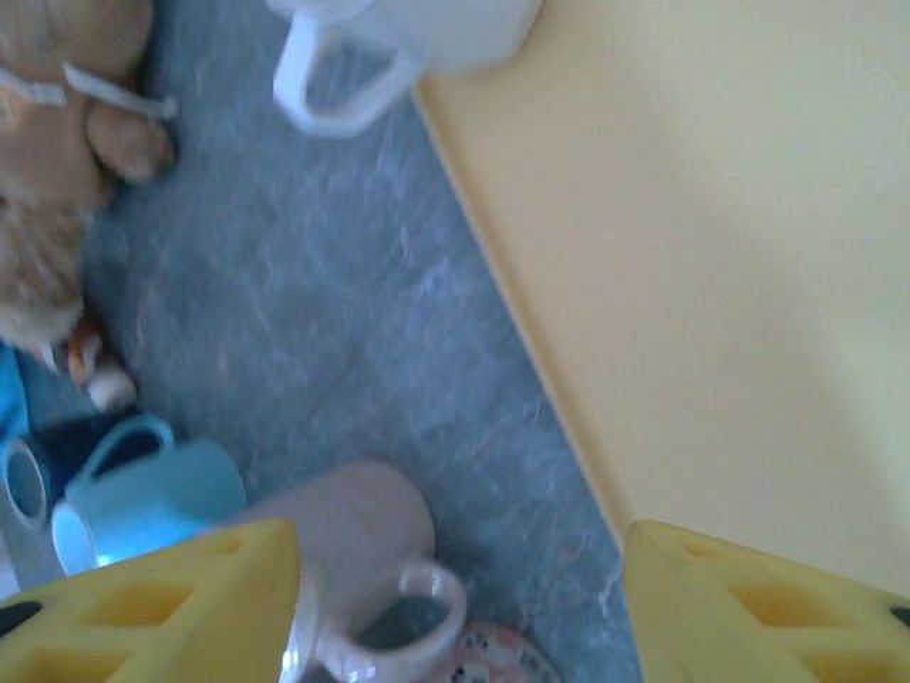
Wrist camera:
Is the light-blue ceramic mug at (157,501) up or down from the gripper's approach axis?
down

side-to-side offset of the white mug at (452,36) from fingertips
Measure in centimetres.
left: 0.4cm

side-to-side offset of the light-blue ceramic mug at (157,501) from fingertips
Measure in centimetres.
left: 20.9cm

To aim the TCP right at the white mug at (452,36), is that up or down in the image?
up

